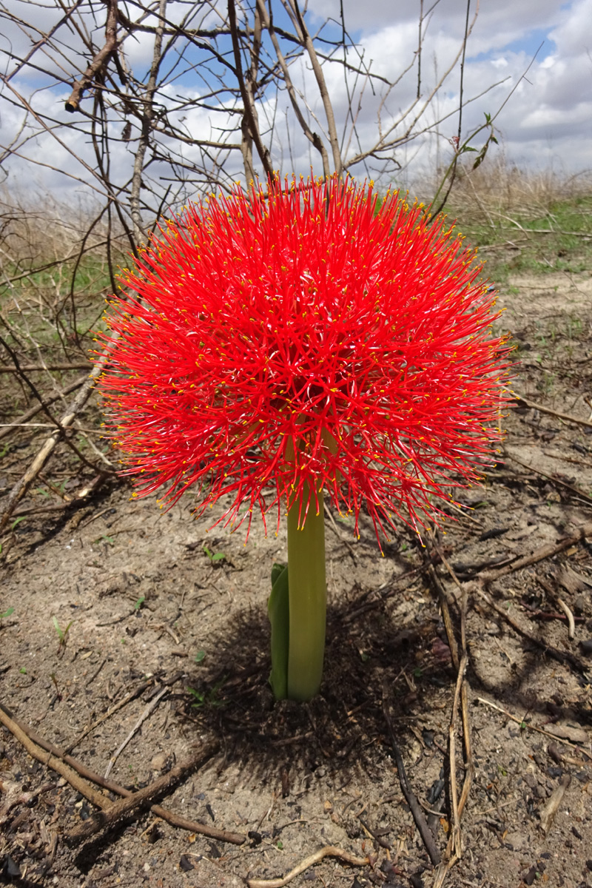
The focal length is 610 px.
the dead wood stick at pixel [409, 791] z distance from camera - 26.8 centimeters
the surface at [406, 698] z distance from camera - 30.3 centimeters
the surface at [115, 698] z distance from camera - 31.7 centimeters
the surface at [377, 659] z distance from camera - 32.4 centimeters
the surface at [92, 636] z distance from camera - 35.1 centimeters
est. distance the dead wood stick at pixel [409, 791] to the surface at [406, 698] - 4.4 centimeters
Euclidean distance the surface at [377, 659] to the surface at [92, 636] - 16.2 centimeters
